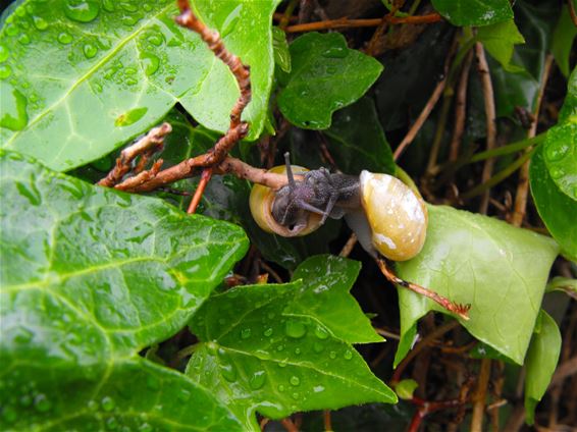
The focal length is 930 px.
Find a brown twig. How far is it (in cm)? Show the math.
Pixel: (489, 119)
Opposite edges: (479, 42), (485, 213)
Span in pixels = √((485 − 479)² + (213 − 42)²) = 171 px
Real span ≈ 4.6 cm
Depth = focal length × real span / span in pixels = 930 × 4.6 / 171 = 25.0 cm
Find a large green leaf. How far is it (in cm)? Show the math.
Pixel: (282, 347)
Opposite edges: (199, 345), (360, 356)
Span in pixels = √((360 − 199)² + (356 − 345)²) = 161 px
Real span ≈ 3.2 cm
Depth = focal length × real span / span in pixels = 930 × 3.2 / 161 = 18.5 cm
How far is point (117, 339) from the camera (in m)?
0.161
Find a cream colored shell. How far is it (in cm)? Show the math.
Pixel: (394, 216)
Opposite edges: (370, 172), (412, 257)
Span in pixels = √((412 − 370)² + (257 − 172)²) = 95 px
Real span ≈ 2.1 cm
Depth = focal length × real span / span in pixels = 930 × 2.1 / 95 = 20.6 cm
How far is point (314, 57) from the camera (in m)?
0.212
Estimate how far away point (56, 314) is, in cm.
15.7
